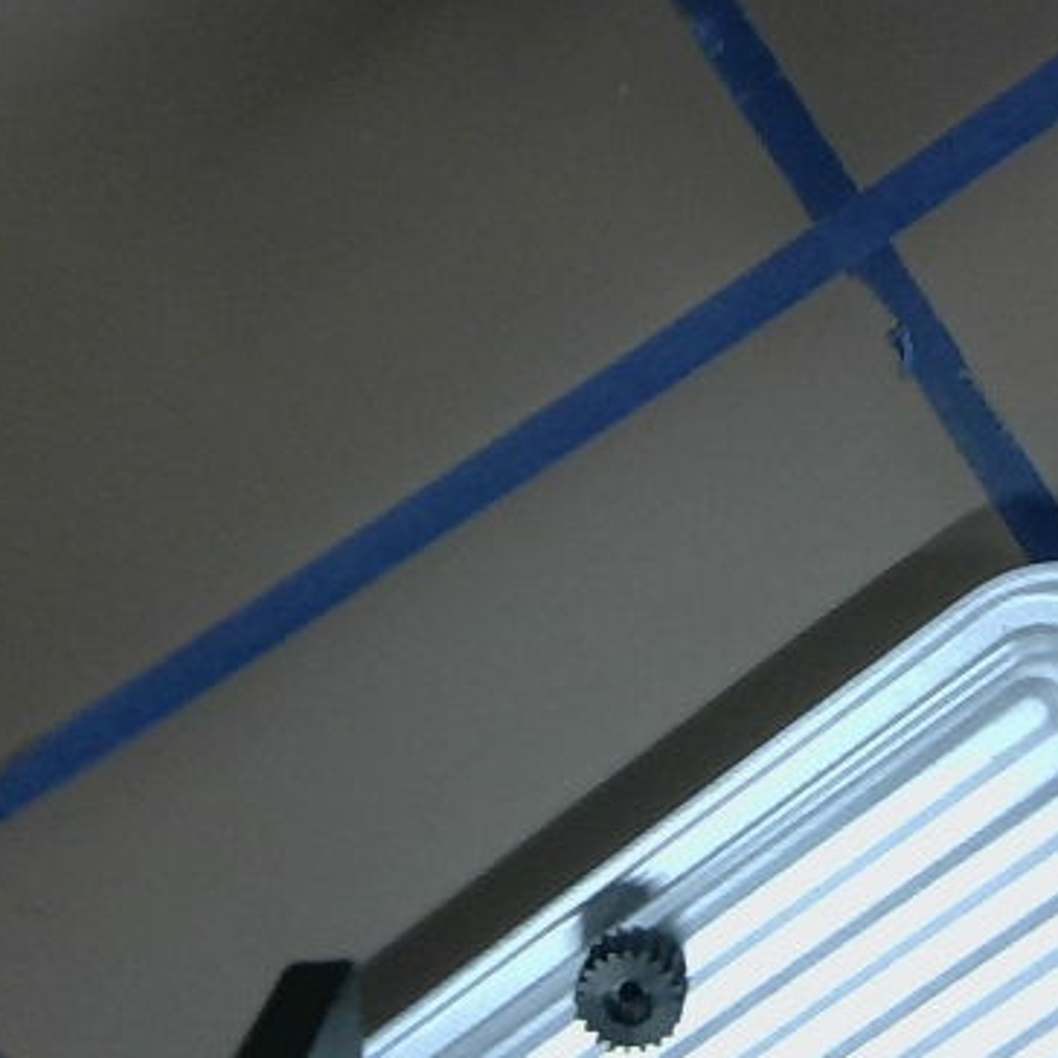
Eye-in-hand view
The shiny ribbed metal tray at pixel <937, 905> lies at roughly 26.5 cm from the camera.
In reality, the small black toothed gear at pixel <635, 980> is 2.1 cm wide.
